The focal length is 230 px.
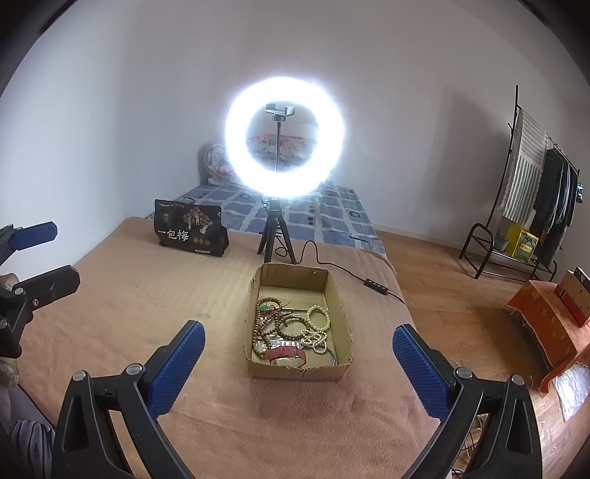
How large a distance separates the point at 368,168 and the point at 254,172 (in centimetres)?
140.7

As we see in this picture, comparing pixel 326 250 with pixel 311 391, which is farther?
pixel 326 250

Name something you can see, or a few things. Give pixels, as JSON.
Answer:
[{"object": "ring light", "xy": [286, 138]}]

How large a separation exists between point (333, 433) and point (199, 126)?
1429mm

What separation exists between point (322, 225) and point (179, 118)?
0.882 meters

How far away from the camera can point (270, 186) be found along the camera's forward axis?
0.500 meters

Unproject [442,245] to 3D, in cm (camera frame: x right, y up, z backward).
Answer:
(137.5, 10.0, -182.1)

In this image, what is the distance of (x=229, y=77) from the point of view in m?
1.169

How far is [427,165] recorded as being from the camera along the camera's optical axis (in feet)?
5.033

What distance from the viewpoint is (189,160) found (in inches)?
42.57

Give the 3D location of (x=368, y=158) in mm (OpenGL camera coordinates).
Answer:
(559, 763, -1588)

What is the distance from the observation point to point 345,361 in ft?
1.135

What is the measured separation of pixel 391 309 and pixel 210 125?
1403 millimetres

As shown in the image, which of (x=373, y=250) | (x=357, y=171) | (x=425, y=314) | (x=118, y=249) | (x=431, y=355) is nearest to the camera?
(x=431, y=355)

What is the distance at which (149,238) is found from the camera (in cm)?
64.0

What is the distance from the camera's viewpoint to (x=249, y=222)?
87.2 cm

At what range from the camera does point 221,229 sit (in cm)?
59.2

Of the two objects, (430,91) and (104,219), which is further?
(430,91)
